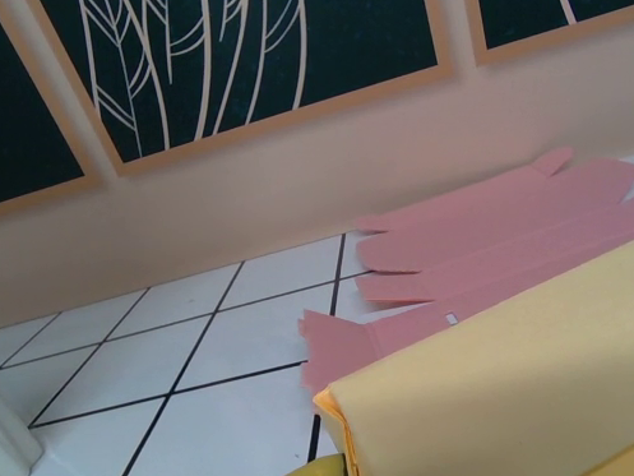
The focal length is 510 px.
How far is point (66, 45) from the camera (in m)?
0.431
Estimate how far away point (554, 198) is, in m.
0.387
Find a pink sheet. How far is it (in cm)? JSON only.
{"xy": [471, 271], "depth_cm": 32.6}
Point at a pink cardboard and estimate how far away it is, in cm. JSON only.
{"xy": [524, 179], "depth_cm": 44.0}
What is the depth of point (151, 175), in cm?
48.0
